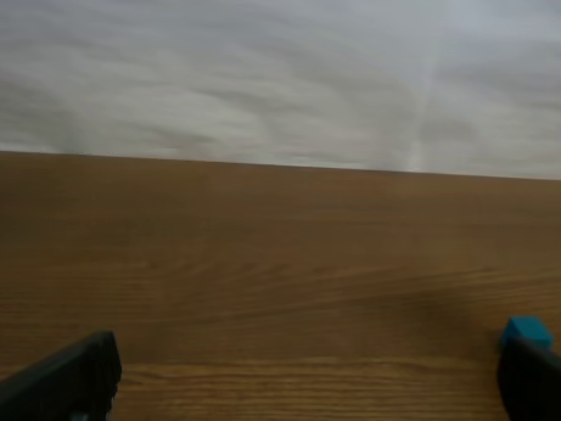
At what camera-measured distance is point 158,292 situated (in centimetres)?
37.0

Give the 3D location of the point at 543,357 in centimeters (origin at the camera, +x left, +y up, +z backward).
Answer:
(-5.4, -3.0, -7.7)

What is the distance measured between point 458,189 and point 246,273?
0.40m

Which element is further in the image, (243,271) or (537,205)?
(537,205)

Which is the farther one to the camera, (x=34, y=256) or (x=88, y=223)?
(x=88, y=223)

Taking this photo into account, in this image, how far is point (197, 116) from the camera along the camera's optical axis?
1.996 ft

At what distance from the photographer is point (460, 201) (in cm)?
57.9

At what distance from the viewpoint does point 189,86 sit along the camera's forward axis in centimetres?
58.6

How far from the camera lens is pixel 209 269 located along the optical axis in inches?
15.87

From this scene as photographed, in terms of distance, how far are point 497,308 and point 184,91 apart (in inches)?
19.50

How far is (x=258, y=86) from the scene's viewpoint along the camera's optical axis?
59.1 centimetres

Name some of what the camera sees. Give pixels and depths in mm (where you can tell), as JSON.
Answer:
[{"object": "pale wall", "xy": [287, 77], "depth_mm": 585}, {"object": "small blue cube", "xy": [527, 331]}]

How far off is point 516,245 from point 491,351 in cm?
21.1

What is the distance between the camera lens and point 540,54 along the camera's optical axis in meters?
0.58

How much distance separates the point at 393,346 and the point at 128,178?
1.388ft

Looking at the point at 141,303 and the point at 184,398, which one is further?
the point at 141,303

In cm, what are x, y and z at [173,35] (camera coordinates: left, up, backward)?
(14.6, 24.0, -55.0)

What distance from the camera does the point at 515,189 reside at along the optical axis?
0.64 m
